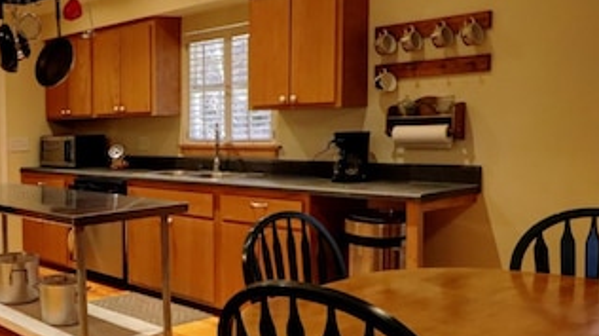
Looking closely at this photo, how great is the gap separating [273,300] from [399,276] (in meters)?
0.46

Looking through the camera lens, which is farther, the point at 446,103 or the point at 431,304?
the point at 446,103

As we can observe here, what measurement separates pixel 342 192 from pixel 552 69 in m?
1.14

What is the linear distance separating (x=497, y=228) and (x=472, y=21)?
105 centimetres

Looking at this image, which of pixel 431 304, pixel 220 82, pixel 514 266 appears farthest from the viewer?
pixel 220 82

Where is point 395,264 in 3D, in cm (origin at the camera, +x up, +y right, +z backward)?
(-48, 47, -345)

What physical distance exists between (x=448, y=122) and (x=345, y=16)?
0.84 metres

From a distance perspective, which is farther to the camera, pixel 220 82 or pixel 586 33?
pixel 220 82

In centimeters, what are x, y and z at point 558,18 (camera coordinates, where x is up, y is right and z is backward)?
(69, 119, -328)

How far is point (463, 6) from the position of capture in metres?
3.63

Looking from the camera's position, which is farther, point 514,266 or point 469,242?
point 469,242

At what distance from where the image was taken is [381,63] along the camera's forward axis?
3958 millimetres

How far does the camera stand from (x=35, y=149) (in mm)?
6174

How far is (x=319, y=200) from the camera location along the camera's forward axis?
376 cm

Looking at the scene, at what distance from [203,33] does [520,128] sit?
103 inches

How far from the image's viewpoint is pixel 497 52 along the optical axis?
3.50m

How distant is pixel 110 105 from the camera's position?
18.2ft

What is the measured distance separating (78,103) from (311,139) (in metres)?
2.48

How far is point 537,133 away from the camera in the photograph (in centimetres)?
336

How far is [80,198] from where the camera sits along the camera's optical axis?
358cm

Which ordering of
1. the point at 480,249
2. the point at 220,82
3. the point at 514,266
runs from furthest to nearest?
the point at 220,82 → the point at 480,249 → the point at 514,266

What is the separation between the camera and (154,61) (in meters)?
5.22

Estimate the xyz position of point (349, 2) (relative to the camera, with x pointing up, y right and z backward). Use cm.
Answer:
(92, 28, -392)
